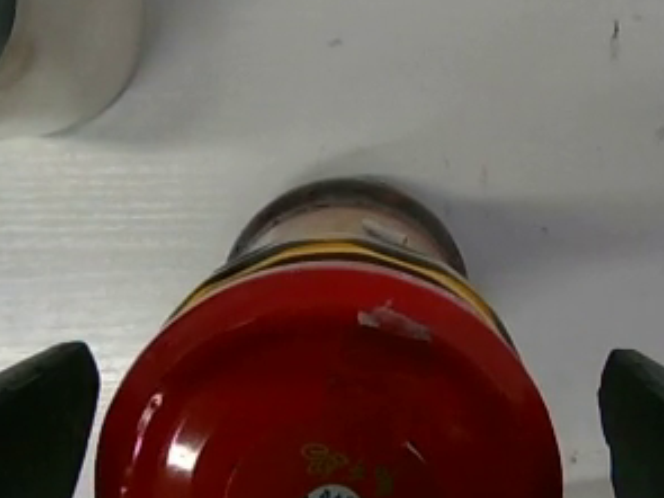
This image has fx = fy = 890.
The camera's distance to the surface at (651, 201) comes out to 0.244 m.
The camera's distance to the surface at (46, 397) comes out to 0.131 m.
The camera's distance to the surface at (61, 199) comes out to 0.249 m.
